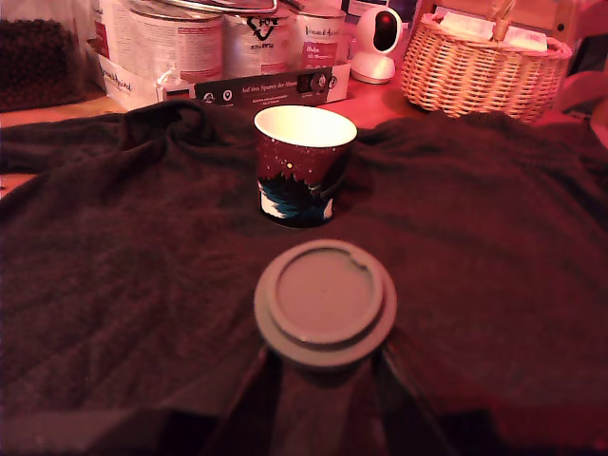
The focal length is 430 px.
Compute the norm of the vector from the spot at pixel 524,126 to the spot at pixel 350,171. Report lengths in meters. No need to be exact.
0.20

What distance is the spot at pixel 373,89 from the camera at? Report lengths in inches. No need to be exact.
29

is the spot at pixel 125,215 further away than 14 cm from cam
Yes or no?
Yes.

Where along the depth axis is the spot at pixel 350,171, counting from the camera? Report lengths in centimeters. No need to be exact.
42

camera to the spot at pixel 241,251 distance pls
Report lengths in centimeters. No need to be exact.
32

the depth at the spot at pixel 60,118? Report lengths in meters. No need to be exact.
0.48

